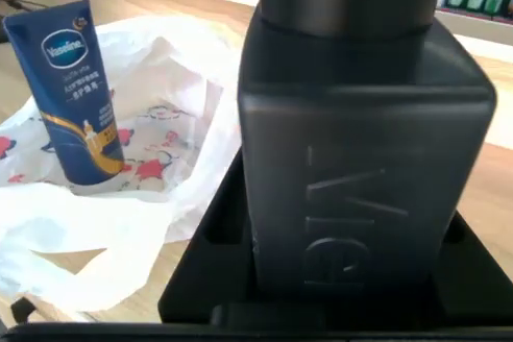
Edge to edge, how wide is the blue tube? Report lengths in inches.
2.5

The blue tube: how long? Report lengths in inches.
6.5

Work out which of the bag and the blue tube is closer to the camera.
blue tube

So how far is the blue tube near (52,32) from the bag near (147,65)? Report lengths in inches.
7.2

